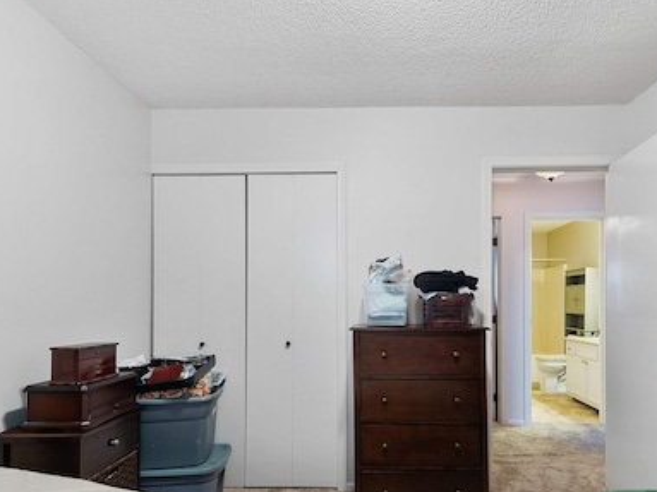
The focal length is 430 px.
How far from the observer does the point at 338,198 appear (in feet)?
9.72

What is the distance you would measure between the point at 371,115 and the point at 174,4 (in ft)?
4.37

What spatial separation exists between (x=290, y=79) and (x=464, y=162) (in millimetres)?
1200

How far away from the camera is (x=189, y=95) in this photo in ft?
9.75

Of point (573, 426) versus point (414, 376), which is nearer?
point (414, 376)

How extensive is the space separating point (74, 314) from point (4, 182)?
27.0 inches

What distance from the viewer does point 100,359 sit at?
2.04m

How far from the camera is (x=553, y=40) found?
2.17 metres

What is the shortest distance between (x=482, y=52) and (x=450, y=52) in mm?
167

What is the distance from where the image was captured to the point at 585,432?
145 inches

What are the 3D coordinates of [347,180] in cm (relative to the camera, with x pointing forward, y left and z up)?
(298, -15, 41)

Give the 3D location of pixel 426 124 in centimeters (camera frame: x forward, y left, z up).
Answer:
(297, -67, 79)

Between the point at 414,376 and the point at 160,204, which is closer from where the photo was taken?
the point at 414,376

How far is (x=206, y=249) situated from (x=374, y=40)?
5.43ft

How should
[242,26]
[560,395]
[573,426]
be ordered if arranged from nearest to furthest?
[242,26] → [573,426] → [560,395]

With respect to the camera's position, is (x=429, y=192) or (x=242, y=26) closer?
(x=242, y=26)

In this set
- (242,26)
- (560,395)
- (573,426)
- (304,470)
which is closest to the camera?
(242,26)

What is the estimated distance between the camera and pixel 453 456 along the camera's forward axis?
7.11 feet

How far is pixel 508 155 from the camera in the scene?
2.88 meters

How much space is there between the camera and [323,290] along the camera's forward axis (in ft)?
9.54

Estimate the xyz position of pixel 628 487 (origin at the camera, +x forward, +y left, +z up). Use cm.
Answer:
(210, -169, -135)

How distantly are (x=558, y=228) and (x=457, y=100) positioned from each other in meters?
4.52

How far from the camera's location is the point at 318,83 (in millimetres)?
2730
